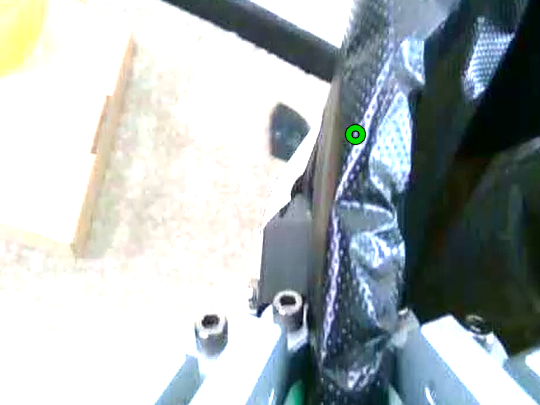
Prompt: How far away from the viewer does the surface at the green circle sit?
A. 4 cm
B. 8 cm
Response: B

